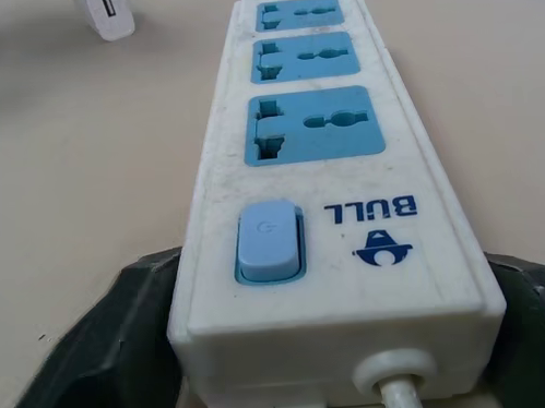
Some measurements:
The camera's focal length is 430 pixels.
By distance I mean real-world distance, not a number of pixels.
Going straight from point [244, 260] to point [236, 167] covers 3cm.
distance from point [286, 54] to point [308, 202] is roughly 7cm
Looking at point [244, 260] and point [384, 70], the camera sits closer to point [244, 260].
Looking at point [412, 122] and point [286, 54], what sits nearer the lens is point [412, 122].
